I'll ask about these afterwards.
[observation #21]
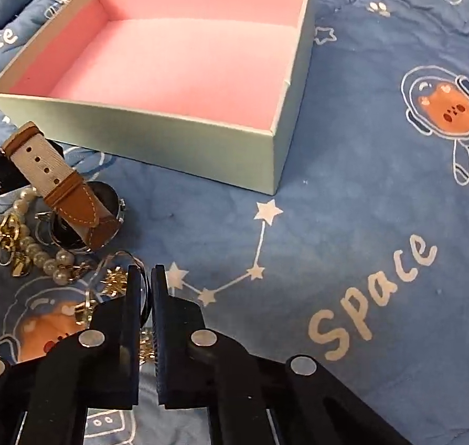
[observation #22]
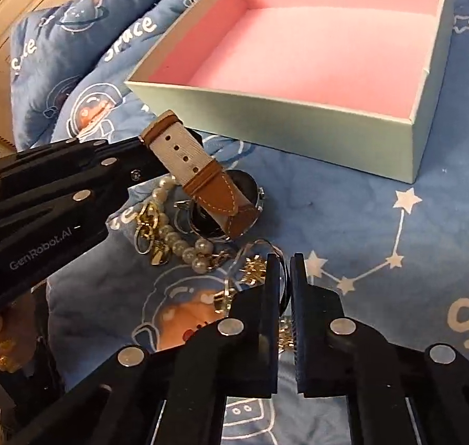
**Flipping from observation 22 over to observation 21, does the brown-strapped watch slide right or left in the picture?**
left

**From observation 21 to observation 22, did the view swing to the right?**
no

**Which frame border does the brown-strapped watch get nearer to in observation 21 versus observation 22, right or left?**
left

